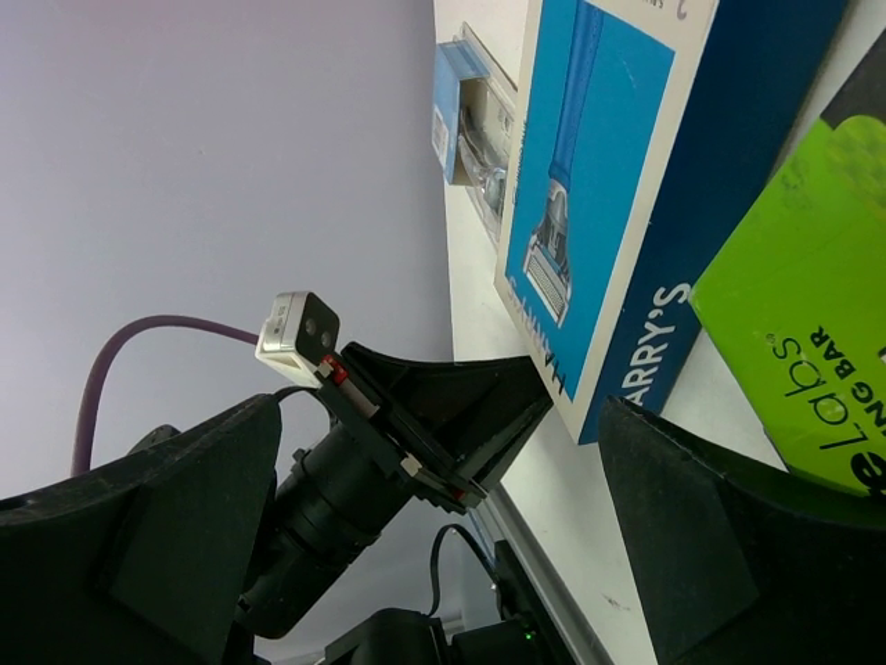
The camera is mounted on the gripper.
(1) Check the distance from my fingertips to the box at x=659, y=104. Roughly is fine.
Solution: Approximately 101 millimetres.
